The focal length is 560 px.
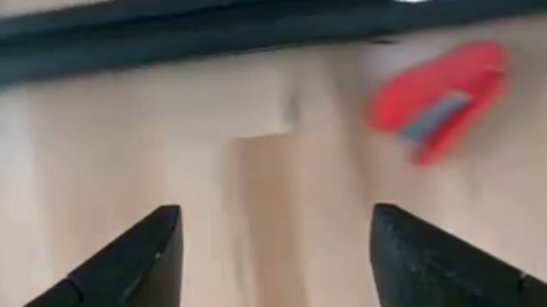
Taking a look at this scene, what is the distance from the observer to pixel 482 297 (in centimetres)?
7.1

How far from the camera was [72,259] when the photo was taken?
0.623 feet

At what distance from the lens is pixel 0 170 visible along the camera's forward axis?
0.615ft

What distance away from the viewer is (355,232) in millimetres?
184

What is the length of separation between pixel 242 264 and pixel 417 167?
0.065 metres

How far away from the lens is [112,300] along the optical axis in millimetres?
67

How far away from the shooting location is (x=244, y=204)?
18.3 cm

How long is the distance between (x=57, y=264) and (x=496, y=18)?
6.36 inches

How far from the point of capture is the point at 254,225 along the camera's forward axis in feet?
0.605

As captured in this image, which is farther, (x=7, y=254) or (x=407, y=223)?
(x=7, y=254)

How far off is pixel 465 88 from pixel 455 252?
0.088 meters

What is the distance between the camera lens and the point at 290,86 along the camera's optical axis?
17.7cm

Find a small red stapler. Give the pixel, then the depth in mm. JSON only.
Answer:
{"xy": [439, 95], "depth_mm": 161}

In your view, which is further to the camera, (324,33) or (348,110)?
(348,110)

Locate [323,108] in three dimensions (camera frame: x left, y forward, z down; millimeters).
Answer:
(-16, 178, -14)

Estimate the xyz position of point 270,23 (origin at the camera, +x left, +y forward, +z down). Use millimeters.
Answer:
(1, 158, -37)

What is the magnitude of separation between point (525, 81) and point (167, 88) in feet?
0.368

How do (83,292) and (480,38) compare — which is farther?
(480,38)
